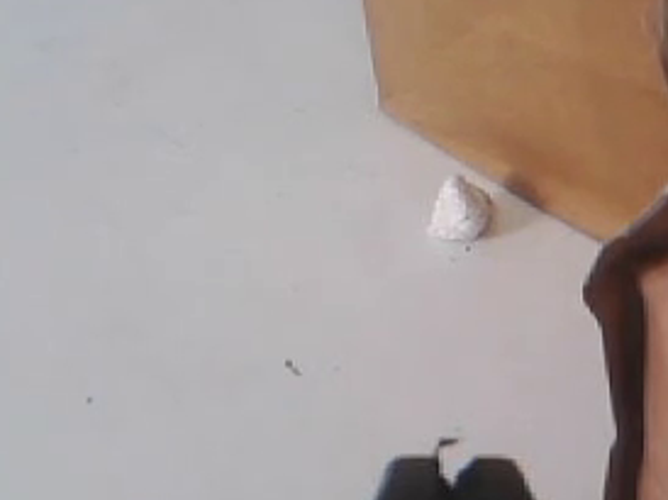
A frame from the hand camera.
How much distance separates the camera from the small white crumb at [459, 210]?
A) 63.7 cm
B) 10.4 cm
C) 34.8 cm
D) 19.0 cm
C)
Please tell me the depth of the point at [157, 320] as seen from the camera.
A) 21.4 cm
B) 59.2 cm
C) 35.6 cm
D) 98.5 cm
C)
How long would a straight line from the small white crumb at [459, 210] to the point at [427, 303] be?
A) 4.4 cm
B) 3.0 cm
B)
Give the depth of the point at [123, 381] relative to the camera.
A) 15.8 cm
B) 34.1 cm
B)
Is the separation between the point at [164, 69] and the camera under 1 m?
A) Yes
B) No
A)
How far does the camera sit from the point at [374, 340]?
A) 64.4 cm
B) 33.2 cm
B)
